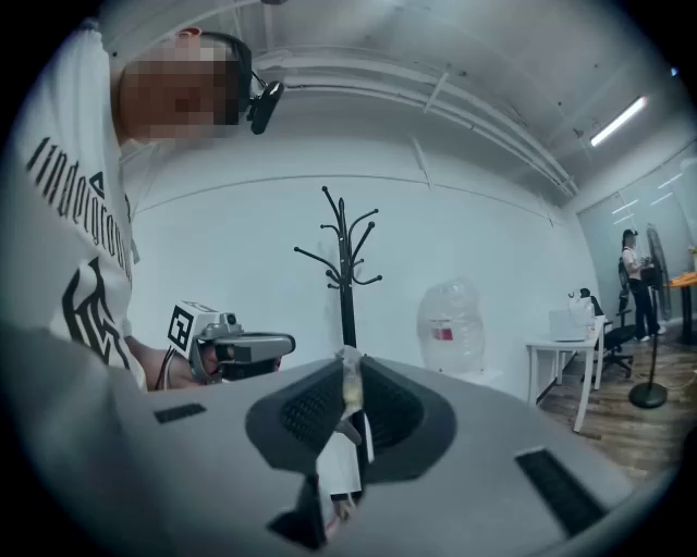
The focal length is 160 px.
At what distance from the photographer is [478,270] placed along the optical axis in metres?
1.032

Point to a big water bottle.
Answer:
[452,325]

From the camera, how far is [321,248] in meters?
0.889

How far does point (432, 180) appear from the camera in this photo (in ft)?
3.781

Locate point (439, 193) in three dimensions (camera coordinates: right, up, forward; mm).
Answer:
(702, 651, 1131)

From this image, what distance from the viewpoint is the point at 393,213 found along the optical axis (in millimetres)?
1009

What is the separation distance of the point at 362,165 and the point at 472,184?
1.105 m

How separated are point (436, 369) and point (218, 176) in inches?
71.88

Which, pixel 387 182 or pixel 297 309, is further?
pixel 387 182

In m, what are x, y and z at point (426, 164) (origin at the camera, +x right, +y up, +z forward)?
(0.641, 0.937, 1.168)

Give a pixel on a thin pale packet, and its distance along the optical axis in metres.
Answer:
[351, 394], 0.094 metres

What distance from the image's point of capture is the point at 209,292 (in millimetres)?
749

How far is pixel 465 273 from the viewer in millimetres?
1002

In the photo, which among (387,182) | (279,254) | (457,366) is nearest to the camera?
(457,366)

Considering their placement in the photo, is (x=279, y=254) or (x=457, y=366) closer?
(x=457, y=366)

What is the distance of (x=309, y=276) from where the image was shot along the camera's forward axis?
848 mm

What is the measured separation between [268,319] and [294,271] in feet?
0.926

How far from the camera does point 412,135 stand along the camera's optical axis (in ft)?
4.209

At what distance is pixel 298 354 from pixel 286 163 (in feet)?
3.991
